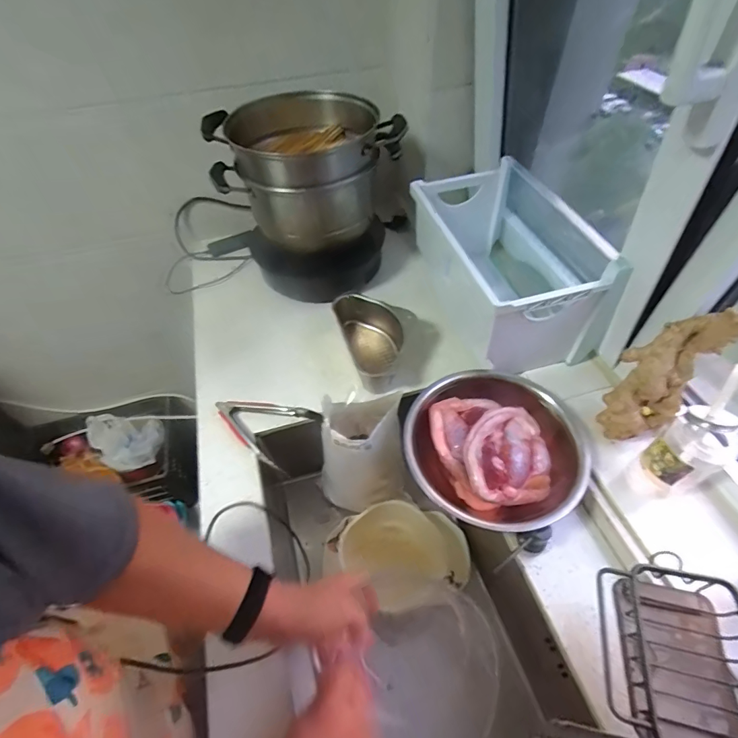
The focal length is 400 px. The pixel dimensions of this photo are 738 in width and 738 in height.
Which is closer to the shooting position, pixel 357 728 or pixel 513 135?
pixel 357 728

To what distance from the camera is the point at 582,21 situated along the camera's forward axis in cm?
69.1

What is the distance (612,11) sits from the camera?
2.217ft

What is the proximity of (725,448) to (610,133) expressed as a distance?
0.643 meters

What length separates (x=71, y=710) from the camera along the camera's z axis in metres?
0.280

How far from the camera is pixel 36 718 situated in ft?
0.794

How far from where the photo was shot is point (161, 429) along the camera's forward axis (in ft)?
4.437

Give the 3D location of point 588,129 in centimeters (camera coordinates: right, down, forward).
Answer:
(43.4, -47.4, 80.2)

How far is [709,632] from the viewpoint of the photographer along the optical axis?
1.482 feet

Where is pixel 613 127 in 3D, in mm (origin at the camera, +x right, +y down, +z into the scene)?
(481, -474, 795)

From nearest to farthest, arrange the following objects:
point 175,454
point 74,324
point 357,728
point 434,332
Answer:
1. point 357,728
2. point 434,332
3. point 74,324
4. point 175,454

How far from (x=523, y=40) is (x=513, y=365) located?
58.2 cm

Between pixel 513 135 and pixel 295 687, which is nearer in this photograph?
pixel 295 687

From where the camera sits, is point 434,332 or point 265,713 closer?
point 265,713

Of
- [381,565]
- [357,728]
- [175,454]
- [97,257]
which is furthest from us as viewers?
[175,454]

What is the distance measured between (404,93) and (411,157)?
0.130 m

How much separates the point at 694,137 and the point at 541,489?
0.453 meters

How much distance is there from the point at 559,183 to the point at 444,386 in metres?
0.553

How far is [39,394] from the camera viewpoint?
50.93 inches

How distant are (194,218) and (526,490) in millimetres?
982

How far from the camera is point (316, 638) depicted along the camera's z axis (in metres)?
0.420

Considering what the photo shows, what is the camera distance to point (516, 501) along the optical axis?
582 mm

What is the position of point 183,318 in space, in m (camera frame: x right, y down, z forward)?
(-0.528, -0.145, 1.151)
